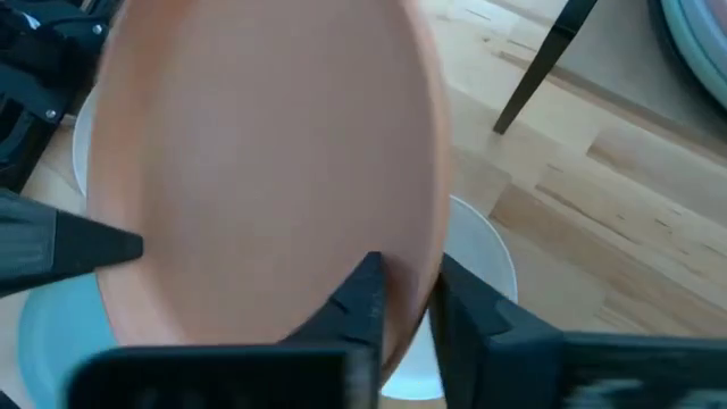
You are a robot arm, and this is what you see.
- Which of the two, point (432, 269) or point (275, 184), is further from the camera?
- point (275, 184)
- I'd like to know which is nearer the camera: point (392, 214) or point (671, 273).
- point (392, 214)
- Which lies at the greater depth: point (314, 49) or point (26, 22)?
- point (26, 22)
